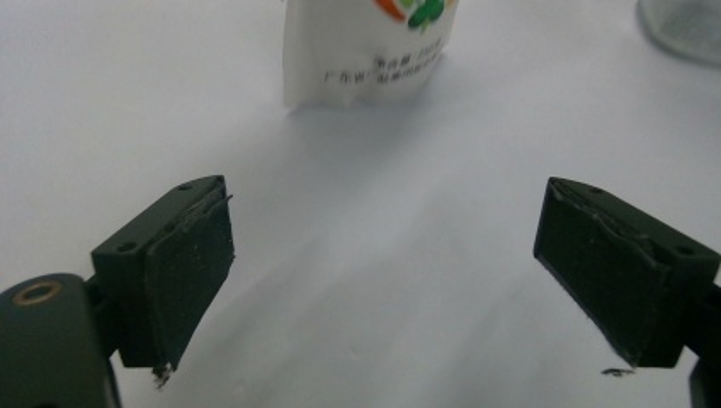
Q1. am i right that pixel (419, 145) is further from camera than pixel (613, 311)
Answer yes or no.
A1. Yes.

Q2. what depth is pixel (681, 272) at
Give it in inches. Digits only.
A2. 2.5

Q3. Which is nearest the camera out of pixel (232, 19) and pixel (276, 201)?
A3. pixel (276, 201)

